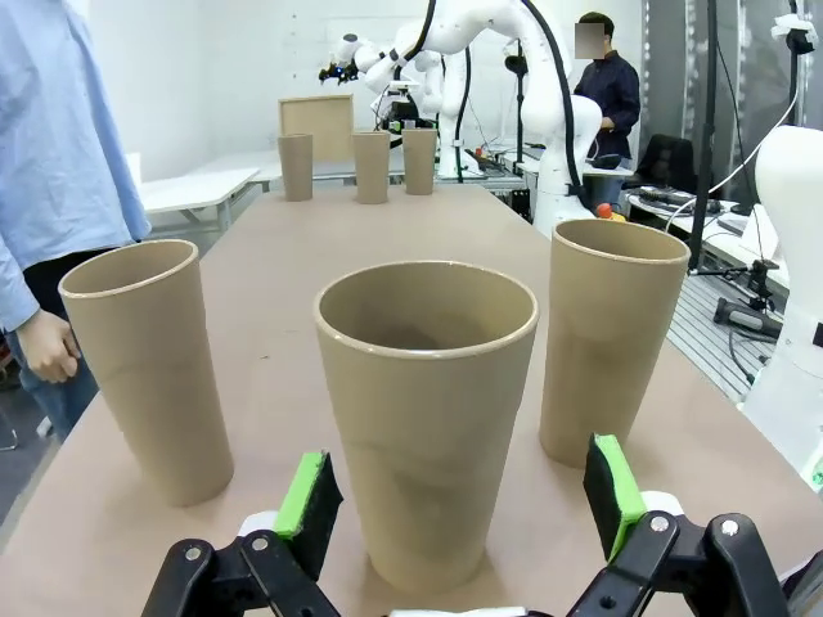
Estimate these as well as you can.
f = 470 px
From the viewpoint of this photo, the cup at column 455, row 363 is 14.4 cm away.
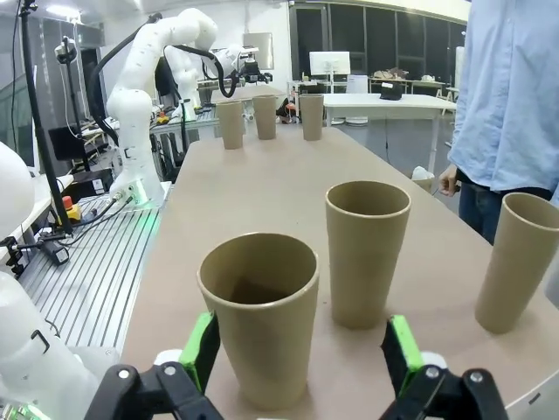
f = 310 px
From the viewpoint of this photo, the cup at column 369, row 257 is 29.3 cm away.
